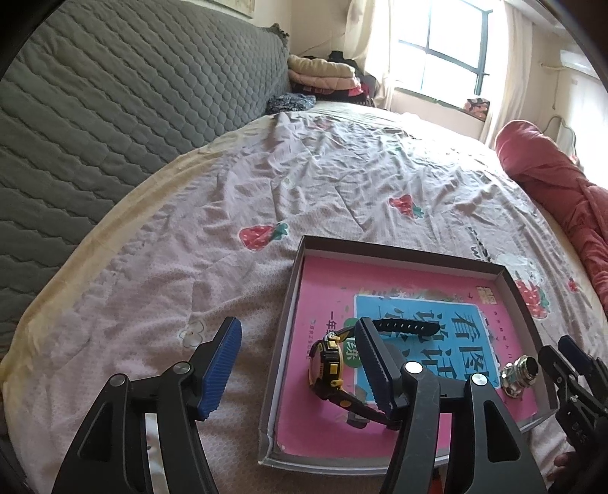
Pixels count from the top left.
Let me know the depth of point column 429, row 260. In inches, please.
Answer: approximately 10 inches
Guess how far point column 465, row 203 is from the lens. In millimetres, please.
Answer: approximately 401 millimetres
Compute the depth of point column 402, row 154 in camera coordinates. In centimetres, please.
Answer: approximately 54 centimetres
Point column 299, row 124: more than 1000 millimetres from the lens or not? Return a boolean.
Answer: false
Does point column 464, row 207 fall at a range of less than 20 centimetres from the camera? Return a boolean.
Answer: false
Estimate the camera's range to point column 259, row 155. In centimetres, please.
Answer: approximately 45 centimetres
